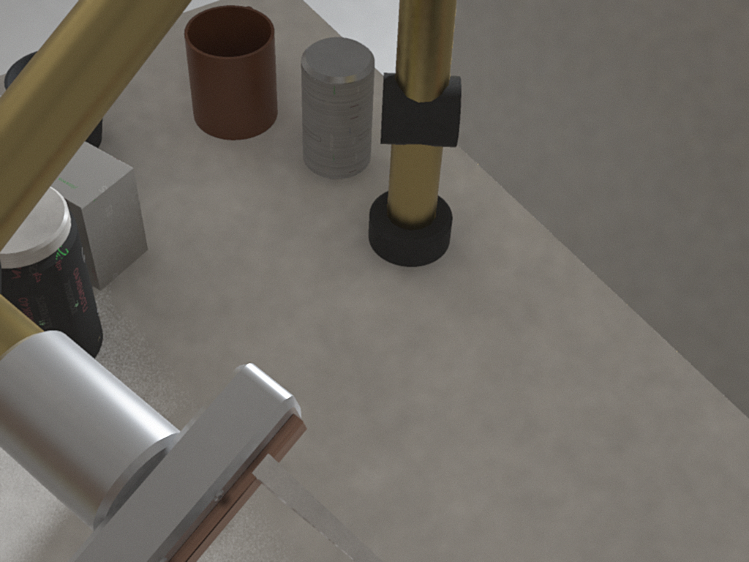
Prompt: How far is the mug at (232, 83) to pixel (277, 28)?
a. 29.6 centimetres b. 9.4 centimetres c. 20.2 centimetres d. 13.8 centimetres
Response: c.

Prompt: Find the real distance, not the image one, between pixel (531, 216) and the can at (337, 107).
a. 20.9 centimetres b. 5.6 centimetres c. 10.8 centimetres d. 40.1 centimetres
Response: a.

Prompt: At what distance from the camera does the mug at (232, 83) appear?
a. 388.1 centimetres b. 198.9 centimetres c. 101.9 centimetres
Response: c.

